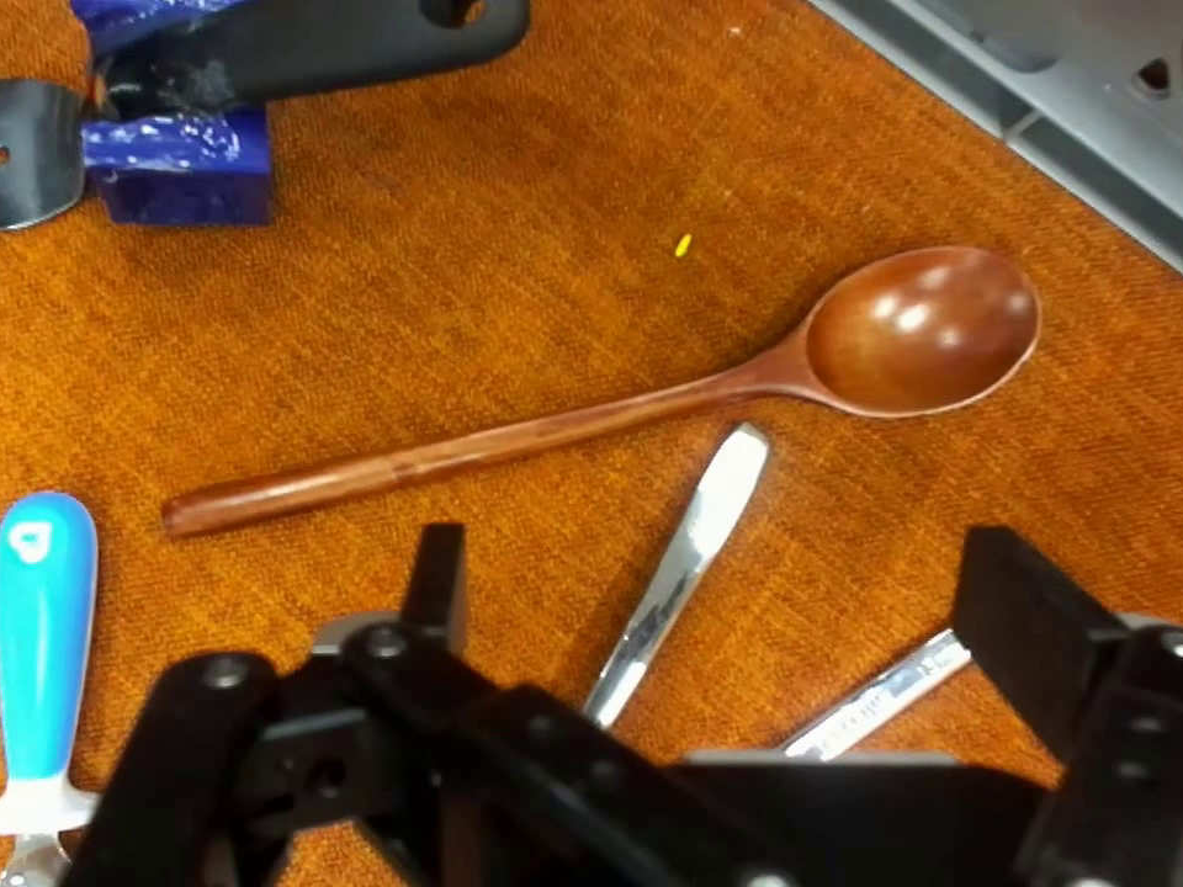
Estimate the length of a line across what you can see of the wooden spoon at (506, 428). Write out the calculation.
Physical size ≈ 22.9 cm
Opposite edges: (164, 507), (1039, 305)
Apparent size = √((1039 − 164)² + (507 − 305)²) = 898 px
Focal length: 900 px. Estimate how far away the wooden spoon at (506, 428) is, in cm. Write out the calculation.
Depth = focal length × physical size / apparent size = 900 × 22.9 / 898 = 23.0 cm
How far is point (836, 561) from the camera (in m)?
0.24
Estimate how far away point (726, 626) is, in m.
0.24
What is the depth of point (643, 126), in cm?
24.6
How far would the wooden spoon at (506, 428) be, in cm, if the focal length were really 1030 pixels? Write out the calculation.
Depth = focal length × physical size / apparent size = 1030 × 22.9 / 898 = 26.3 cm
